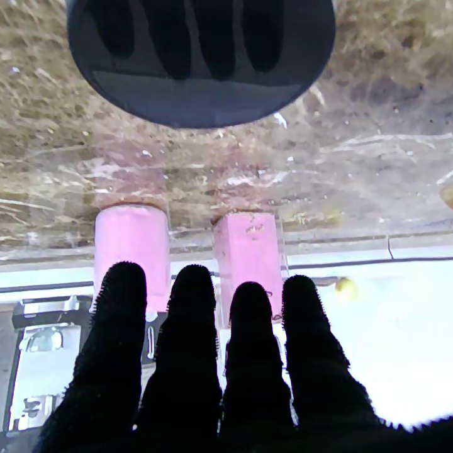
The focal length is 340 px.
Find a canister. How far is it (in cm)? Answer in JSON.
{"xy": [246, 248], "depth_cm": 31.7}
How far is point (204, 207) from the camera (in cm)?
30.0
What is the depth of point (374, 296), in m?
0.584
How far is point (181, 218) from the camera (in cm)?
32.1
